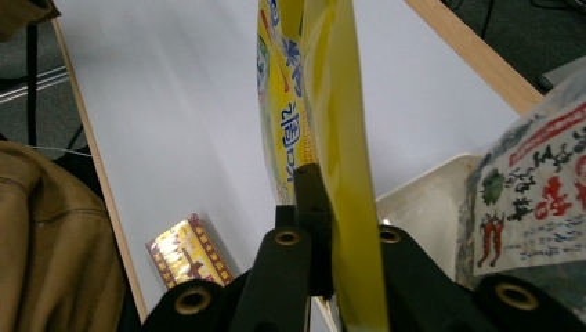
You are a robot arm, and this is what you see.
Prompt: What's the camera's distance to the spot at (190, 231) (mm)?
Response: 312 mm.

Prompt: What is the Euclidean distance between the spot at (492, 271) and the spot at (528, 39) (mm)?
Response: 1699 mm.

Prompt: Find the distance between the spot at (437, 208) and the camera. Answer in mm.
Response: 343 mm.

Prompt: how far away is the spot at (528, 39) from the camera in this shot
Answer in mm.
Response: 1419 mm.

